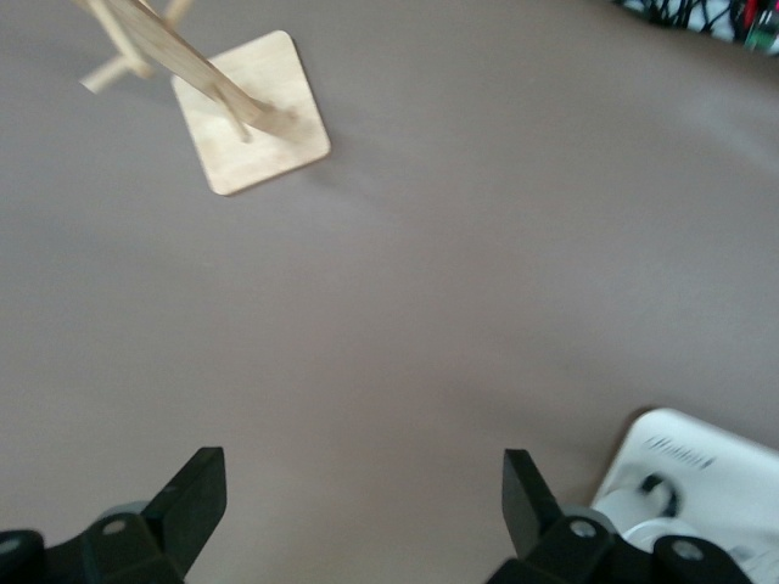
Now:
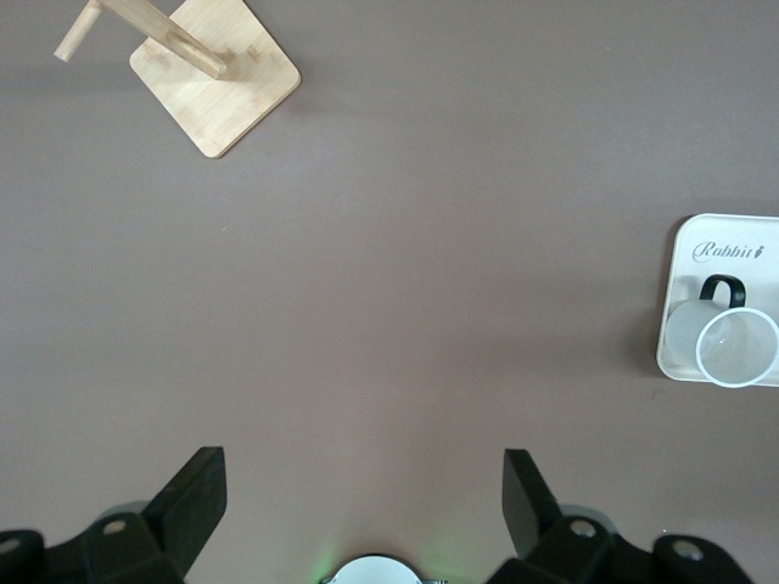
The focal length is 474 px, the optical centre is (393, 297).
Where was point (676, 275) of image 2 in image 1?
[621, 461]
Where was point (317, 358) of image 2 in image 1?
[253, 418]
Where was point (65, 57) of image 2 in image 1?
[93, 90]
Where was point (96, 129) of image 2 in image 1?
[119, 128]
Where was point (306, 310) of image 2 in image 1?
[258, 369]
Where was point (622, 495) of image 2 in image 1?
out of view
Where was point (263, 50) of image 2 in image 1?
[303, 114]
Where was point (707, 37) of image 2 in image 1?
[718, 249]
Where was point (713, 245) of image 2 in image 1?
[667, 442]
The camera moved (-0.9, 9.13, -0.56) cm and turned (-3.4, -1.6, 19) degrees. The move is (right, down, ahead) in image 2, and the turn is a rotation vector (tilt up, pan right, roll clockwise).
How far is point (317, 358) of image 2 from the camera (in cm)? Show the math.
Match in image 1: (253, 418)
Lens distortion: small
Corrected for the turn = (253, 418) rotated by (3.4, 1.6, -19) degrees = (310, 424)
Shift in y = 424 - 358 = 66 px
Pixels from centre = 424 - 297 = 127 px
Depth = (focal length * move down - pixels from centre * move ahead) / shift = (474 * 9.13 - 127 * (-0.56)) / 66 = (4327.62 - (-71.12)) / 66 = 4398.74 / 66 = 66.6 cm
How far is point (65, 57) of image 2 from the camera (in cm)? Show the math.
Match in image 1: (93, 90)
Lens distortion: small
Corrected for the turn = (93, 90) rotated by (3.4, 1.6, -19) degrees = (50, 169)
Shift in y = 169 - 57 = 112 px
Pixels from centre = 169 - 297 = -128 px
Depth = (focal length * move down - pixels from centre * move ahead) / shift = (474 * 9.13 - (-128) * (-0.56)) / 112 = (4327.62 - 71.68) / 112 = 4255.94 / 112 = 38.0 cm
